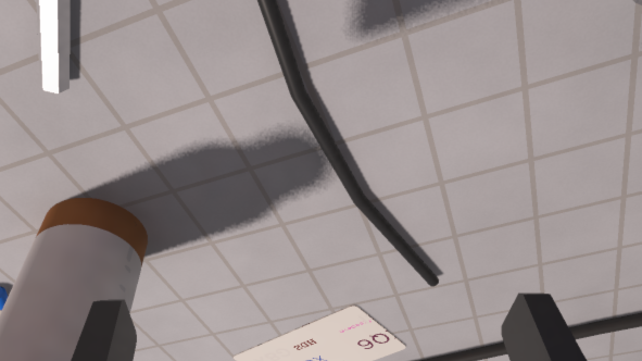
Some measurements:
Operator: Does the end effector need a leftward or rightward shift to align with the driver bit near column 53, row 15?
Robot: Left.
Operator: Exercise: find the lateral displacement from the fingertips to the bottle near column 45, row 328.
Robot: Left: 88 mm.
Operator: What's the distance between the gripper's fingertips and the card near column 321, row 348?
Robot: 187 mm.
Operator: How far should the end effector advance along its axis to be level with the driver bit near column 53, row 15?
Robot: 81 mm.
